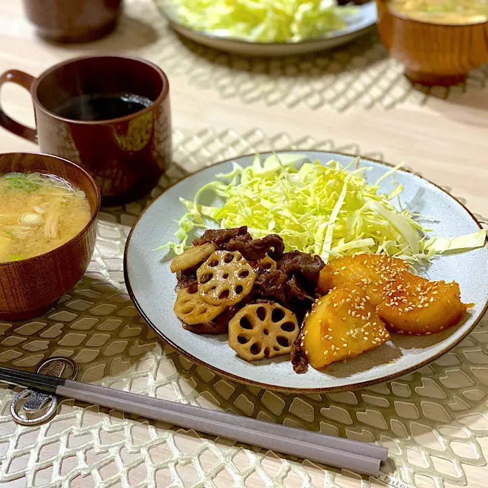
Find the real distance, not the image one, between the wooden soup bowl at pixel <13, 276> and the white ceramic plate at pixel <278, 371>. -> Roughly 0.155 m.
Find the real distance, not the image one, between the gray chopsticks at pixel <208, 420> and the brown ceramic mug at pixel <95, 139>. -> Roughly 0.216 m.
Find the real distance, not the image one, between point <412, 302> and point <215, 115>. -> Roughly 0.302 m.
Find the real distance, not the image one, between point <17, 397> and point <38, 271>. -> Roughly 0.071 m.
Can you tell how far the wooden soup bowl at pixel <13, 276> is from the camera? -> Roughly 0.537 m.
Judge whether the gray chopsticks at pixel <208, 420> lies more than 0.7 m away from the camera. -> Nope.
